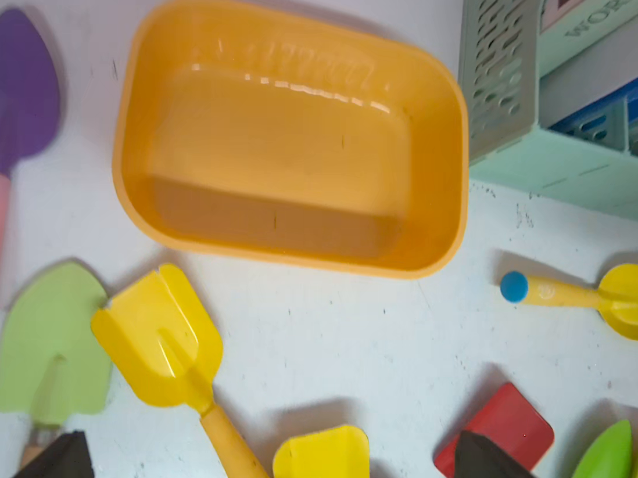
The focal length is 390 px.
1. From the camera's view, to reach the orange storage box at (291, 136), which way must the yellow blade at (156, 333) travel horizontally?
right
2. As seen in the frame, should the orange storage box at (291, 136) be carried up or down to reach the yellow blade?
down
